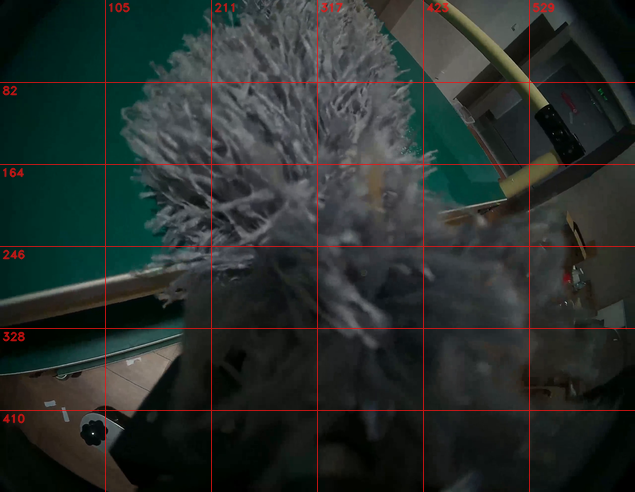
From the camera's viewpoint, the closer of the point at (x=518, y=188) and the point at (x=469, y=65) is the point at (x=518, y=188).
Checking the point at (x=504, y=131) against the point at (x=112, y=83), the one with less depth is the point at (x=112, y=83).
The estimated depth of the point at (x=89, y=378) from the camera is 21 inches.
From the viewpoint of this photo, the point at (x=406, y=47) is 63 inches away.
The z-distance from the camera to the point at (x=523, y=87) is 10 inches.
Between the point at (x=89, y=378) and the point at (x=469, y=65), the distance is 149 inches.
